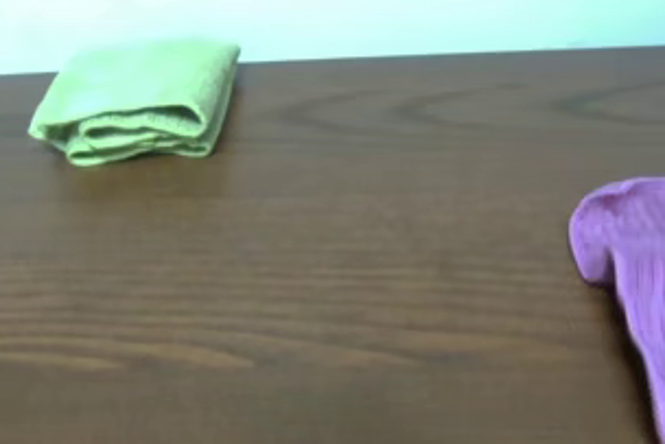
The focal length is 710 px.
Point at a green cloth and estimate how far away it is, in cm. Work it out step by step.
Position in the image: (134, 103)
Opposite edges: (38, 109), (228, 95)
Apparent size = √((228 − 38)² + (109 − 95)²) = 191 px
Physical size ≈ 12.6 cm
Distance = focal length × physical size / apparent size = 710 × 12.6 / 191 = 46.8 cm
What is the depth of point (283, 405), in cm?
30.9
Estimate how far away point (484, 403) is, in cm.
30.3
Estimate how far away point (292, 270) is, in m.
0.38
